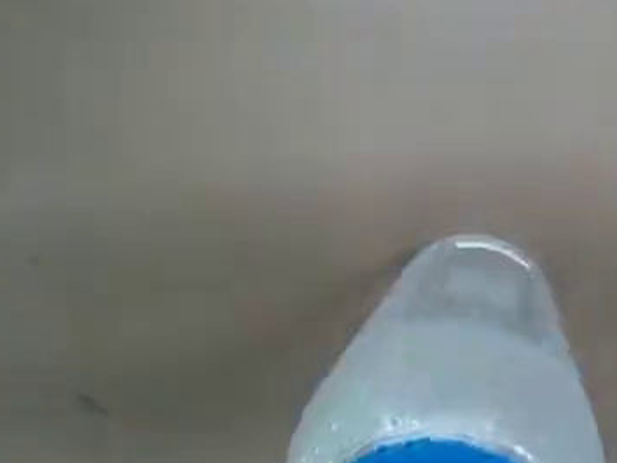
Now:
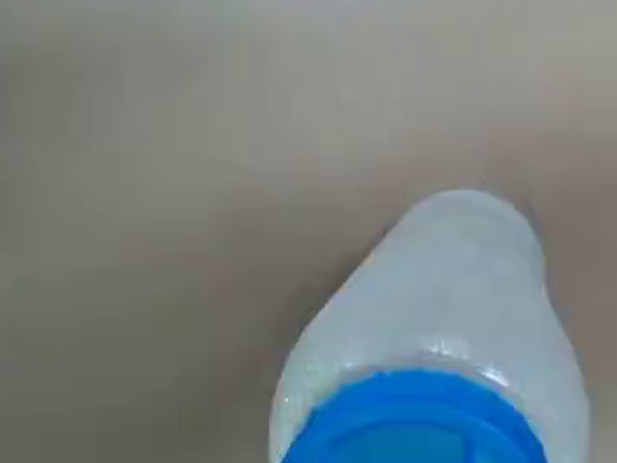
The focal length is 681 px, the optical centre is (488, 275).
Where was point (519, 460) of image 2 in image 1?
moved
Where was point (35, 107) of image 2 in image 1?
[152, 28]
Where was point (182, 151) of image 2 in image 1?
[288, 106]
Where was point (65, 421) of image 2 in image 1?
[98, 346]
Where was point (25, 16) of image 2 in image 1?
out of view
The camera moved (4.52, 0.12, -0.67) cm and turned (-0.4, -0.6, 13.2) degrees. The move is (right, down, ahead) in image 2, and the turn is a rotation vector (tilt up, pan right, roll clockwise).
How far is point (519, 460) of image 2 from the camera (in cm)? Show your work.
In image 1: it moved, so can't triangulate
Depth by eye ≈ 14.1 cm
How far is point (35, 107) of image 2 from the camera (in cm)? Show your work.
In image 1: (152, 28)
Lens distortion: small
With the camera's turn undone = (152, 28) rotated by (0.4, 0.6, -13.2) degrees = (112, 106)
Disparity in x = 112 - 35 = 77 px
Pixels from centre = 112 - 488 = -376 px
Depth = (focal length × move right - pixels from centre × move ahead) / disparity = (681 × 4.52 - (-376) × (-0.67)) / 77 = (3078.12 - 251.92) / 77 = 2826.2 / 77 = 36.7 cm
